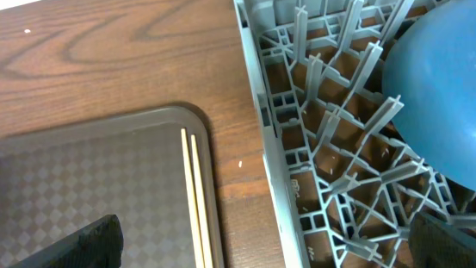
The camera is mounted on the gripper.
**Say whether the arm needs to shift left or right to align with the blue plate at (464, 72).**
right

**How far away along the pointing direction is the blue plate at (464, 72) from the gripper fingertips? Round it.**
15 centimetres

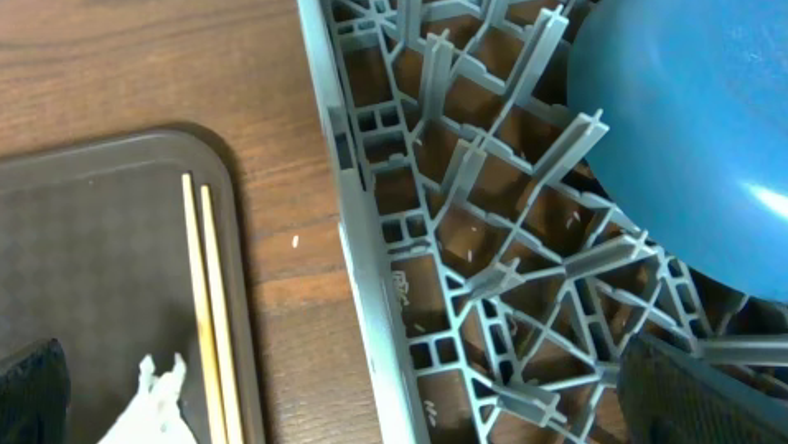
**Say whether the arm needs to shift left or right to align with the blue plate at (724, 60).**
right

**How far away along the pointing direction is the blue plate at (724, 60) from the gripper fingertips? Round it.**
15 centimetres

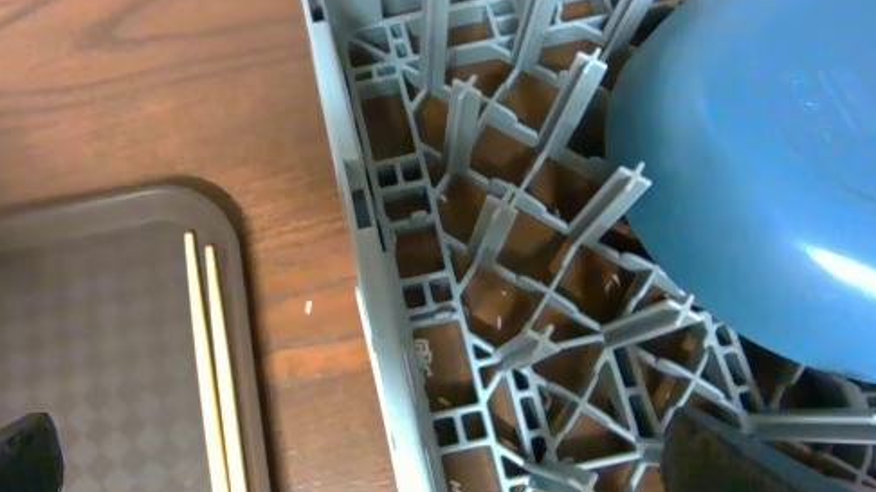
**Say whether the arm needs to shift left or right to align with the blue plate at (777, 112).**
right

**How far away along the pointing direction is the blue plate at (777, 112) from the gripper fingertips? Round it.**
15 centimetres

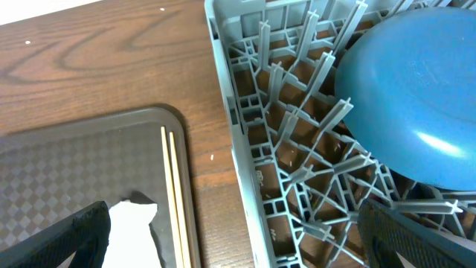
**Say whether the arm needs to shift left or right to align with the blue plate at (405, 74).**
right

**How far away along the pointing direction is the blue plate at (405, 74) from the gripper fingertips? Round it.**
15 centimetres

